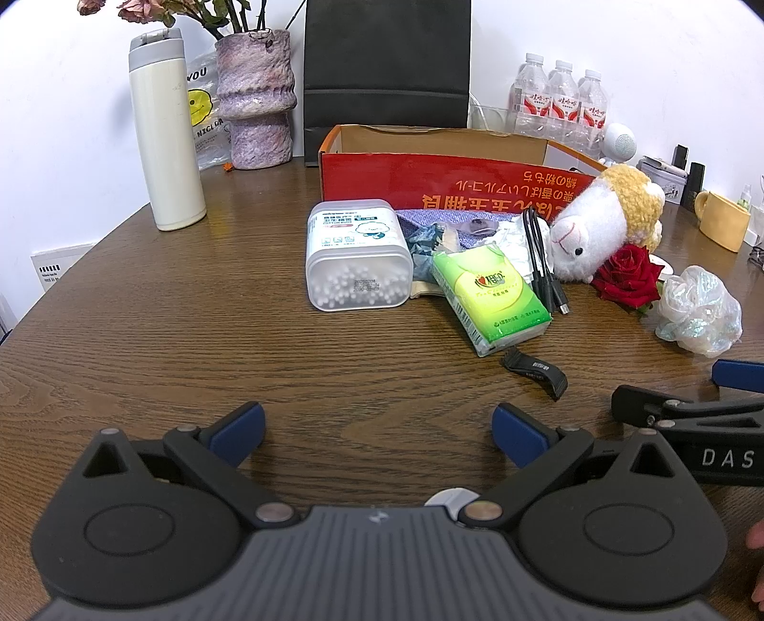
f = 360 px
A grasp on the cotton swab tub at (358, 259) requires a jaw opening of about 6.0 cm.
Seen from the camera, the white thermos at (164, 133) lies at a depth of 27.1 cm.
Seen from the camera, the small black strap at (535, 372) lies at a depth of 17.0 cm.
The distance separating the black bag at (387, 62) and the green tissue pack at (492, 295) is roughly 44.1 cm.
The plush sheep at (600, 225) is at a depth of 21.6 cm.
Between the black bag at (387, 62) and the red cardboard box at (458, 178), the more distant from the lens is the black bag.
